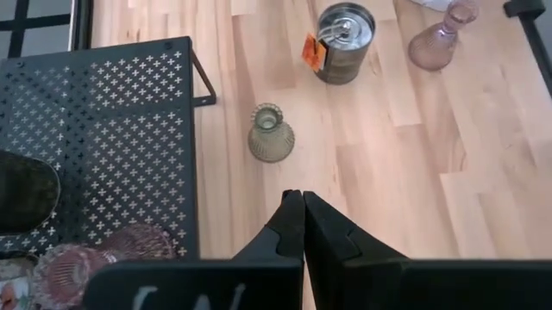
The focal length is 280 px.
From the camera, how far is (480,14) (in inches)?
18.39

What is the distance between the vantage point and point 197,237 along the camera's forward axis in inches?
10.41

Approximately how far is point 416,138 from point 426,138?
0.050ft

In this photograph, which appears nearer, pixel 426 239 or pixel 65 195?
pixel 65 195

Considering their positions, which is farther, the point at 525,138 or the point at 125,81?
the point at 525,138

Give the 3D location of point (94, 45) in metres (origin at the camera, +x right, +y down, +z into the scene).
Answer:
(-0.323, -0.198, 0.486)

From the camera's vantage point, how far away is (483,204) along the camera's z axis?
1.271ft

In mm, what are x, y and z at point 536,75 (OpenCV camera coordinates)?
(404, -129, 433)

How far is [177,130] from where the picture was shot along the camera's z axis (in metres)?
0.286

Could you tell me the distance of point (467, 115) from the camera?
42.1 cm

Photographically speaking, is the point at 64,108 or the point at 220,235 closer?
the point at 64,108

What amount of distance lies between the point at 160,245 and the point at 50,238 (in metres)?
0.116

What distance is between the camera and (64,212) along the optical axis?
269 mm

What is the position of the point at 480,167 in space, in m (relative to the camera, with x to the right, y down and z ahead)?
(0.293, 0.014, 0.400)

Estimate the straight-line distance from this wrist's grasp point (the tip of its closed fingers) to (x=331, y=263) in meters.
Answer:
0.044

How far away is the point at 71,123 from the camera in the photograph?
291 mm

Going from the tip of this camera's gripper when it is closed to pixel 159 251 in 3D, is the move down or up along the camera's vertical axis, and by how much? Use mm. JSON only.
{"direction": "down", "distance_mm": 63}

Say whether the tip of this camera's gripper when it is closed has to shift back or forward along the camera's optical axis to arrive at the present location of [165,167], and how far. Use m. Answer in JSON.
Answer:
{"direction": "forward", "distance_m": 0.168}

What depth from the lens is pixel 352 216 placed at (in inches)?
15.39

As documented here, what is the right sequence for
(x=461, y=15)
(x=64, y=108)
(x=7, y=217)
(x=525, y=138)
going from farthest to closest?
(x=525, y=138), (x=461, y=15), (x=64, y=108), (x=7, y=217)

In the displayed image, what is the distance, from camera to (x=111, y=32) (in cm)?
49.2

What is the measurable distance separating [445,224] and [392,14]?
35.2cm

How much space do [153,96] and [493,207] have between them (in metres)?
0.463

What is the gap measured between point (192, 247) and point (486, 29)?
1.821 ft

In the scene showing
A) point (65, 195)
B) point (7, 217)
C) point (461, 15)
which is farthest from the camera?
point (461, 15)

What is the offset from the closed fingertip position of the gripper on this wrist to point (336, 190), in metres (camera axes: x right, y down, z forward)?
(0.074, 0.028, 0.291)

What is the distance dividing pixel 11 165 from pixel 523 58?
67.0 cm
